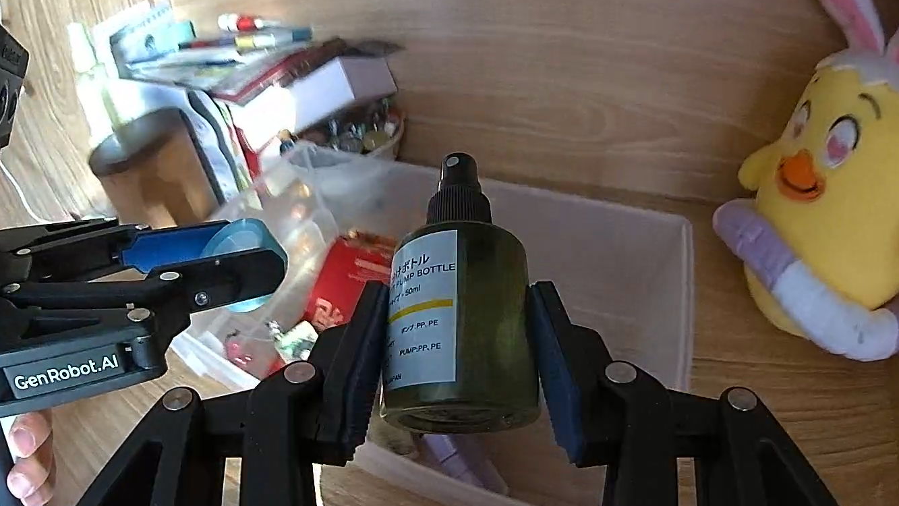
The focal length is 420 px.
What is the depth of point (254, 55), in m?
0.283
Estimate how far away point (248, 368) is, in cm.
21.1
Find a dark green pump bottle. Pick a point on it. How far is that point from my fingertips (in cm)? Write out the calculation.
Where the fingertips would meet: at (458, 307), depth ≈ 12.9 cm
Dark green pump bottle: at (461, 369), depth ≈ 8.4 cm
Forward = object depth - fingertip depth = 8.4 - 12.9 = -4.5 cm
Right of the fingertips ≈ 0.0 cm
Down from the fingertips ≈ 0.1 cm
Distance = sqrt(forward^2 + right^2 + down^2) = sqrt((-4.5)^2 + 0.0^2 + 0.1^2) = 4.5 cm
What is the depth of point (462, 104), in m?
0.348
